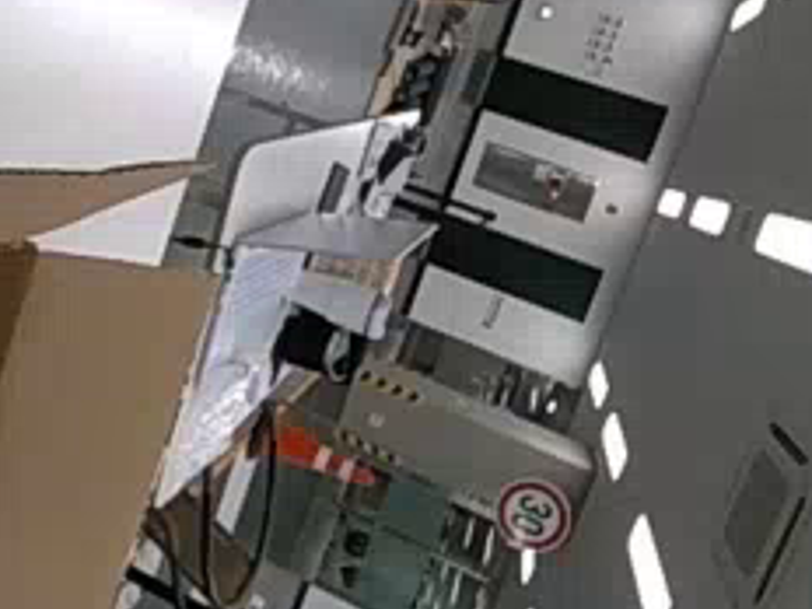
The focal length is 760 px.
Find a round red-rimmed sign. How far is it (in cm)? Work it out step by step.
Position in the image: (533, 502)
Edge pixels: (498, 516), (572, 516)
Span in the image = 572 - 498 = 74 px
Physical span ≈ 44.4 cm
Distance from the camera = focal length · physical span / span in the image = 760 · 44.4 / 74 = 456.0 cm
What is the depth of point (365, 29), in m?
3.953
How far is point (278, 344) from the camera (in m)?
1.507
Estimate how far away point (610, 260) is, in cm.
1024.2
